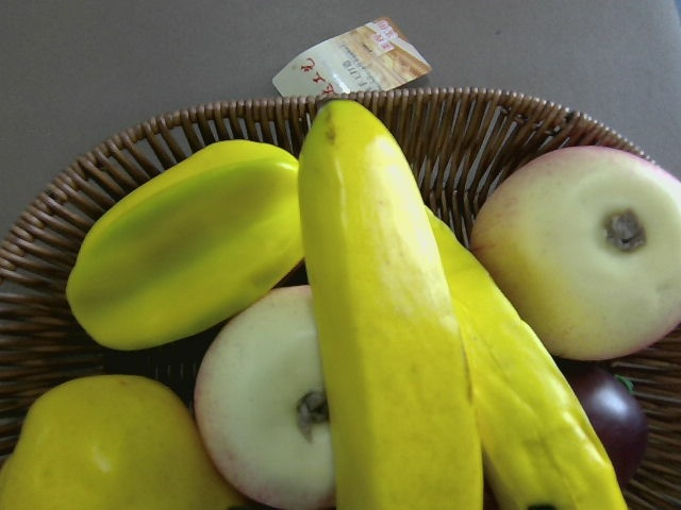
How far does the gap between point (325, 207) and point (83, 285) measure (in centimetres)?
10.9

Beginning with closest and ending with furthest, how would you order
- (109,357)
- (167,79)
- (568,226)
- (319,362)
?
1. (319,362)
2. (568,226)
3. (109,357)
4. (167,79)

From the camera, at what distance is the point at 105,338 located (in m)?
0.174

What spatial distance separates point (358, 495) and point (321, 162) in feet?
0.246

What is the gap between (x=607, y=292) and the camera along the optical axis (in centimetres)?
16.2

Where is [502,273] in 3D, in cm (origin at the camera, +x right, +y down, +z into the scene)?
(5.8, 0.7, 17.8)

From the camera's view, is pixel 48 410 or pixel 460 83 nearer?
pixel 48 410

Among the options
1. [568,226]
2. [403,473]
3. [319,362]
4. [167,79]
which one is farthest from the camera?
[167,79]

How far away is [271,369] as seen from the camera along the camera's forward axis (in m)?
0.138

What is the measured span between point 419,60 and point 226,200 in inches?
5.61

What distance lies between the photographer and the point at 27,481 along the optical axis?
140 mm

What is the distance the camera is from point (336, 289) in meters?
0.111

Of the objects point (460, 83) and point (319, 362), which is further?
point (460, 83)

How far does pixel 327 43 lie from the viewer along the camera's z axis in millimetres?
252

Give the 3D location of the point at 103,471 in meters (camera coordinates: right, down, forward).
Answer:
(-0.069, 0.063, 0.142)

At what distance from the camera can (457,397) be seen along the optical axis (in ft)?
0.342

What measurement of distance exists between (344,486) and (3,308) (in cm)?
15.6

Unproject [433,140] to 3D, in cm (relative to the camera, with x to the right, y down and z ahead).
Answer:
(4.1, -5.0, 22.0)

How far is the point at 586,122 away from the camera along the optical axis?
208 mm

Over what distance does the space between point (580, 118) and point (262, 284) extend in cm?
15.0

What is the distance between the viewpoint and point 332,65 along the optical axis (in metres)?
0.248

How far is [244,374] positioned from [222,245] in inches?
1.99

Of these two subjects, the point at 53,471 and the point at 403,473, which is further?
the point at 53,471
